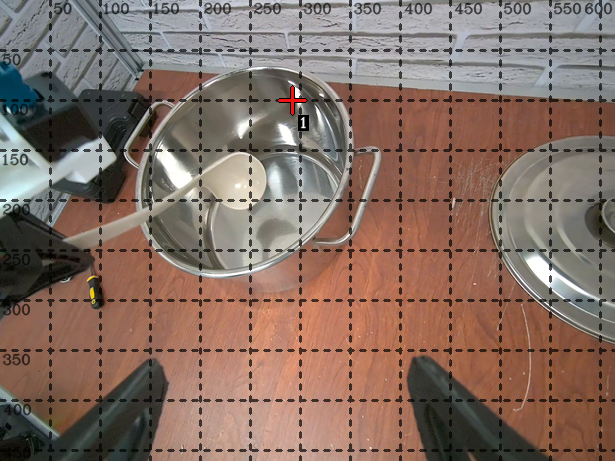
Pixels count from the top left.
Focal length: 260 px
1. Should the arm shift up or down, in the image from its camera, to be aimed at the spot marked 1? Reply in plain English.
The answer is up.
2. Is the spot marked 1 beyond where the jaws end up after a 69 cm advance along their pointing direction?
No.
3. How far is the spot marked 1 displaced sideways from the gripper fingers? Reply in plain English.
I'd say 0.1 cm to the right.
